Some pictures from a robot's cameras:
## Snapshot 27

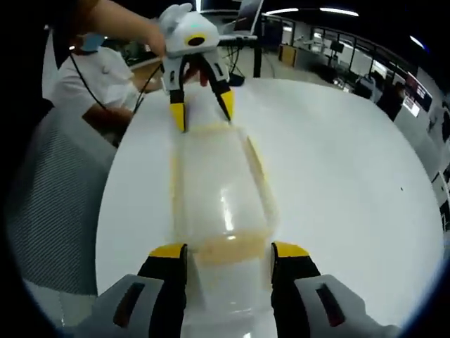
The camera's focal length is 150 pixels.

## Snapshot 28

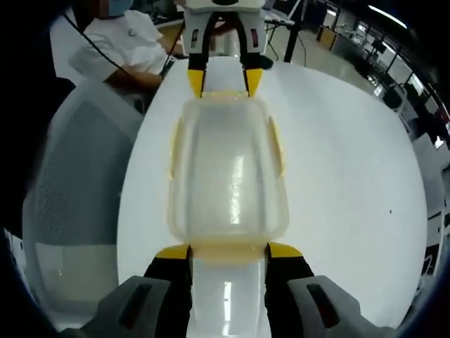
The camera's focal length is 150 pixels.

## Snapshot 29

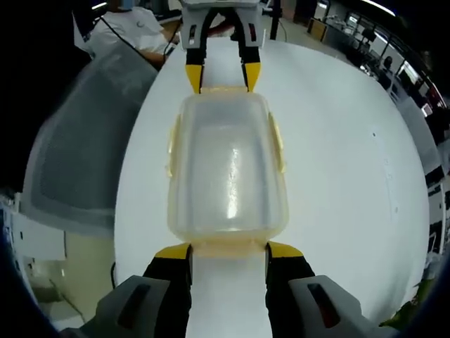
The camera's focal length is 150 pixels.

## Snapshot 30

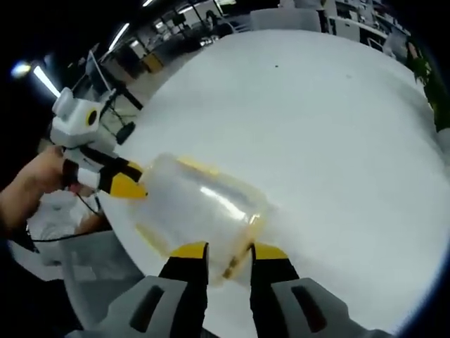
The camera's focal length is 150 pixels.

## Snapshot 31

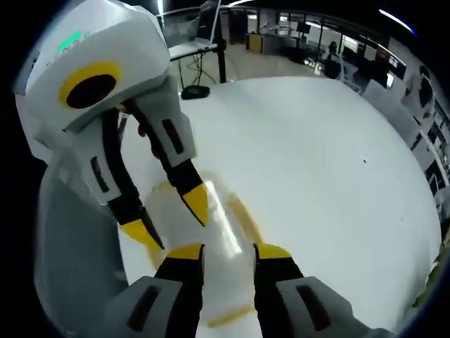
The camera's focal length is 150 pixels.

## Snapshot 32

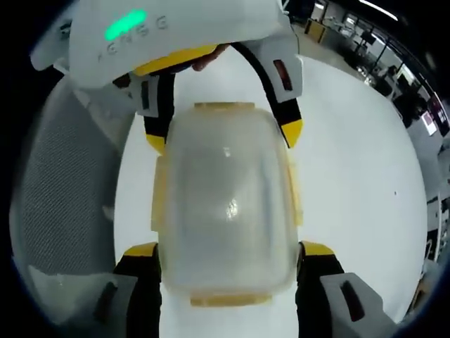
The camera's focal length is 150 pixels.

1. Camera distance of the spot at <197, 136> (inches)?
Around 5.5 inches.
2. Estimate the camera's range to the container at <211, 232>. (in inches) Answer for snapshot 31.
Around 8.5 inches.
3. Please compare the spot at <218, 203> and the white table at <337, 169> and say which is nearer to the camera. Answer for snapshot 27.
The spot at <218, 203> sits closer.
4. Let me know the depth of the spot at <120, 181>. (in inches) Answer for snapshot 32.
Estimated at 7.3 inches.
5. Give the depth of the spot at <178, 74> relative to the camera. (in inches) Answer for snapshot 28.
Depth: 13.1 inches.
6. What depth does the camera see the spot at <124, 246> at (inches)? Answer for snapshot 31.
Its depth is about 7.8 inches.
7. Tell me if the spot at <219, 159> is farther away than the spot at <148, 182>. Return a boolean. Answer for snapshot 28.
false
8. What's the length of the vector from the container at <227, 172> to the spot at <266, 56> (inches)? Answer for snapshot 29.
They're about 16.4 inches apart.
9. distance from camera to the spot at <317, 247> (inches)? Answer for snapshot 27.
5.2 inches, roughly.
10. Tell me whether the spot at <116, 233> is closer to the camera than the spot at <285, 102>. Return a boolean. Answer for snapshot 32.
false
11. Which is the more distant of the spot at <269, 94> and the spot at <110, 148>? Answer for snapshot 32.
I think the spot at <110, 148>.
